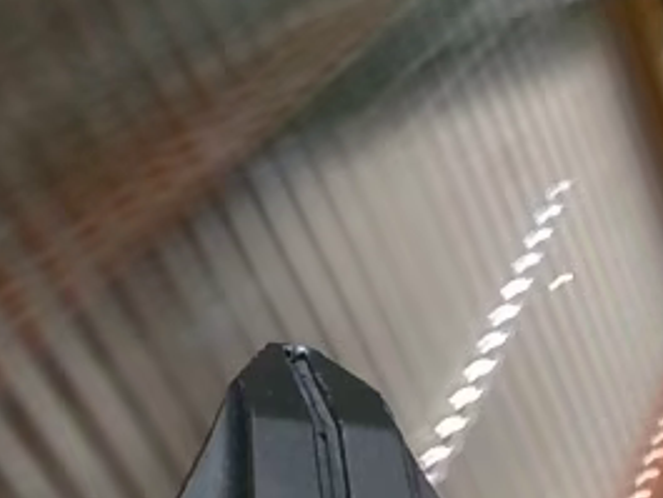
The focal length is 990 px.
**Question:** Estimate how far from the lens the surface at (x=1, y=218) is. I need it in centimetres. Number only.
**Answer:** 11.1

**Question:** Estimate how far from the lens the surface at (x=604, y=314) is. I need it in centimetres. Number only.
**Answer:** 23.7

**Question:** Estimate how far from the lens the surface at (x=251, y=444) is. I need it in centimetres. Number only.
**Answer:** 8.5

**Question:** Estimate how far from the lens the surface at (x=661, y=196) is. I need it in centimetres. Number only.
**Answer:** 26.9

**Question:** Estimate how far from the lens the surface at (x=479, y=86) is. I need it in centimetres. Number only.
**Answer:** 20.4

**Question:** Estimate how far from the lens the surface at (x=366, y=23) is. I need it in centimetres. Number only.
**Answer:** 17.3

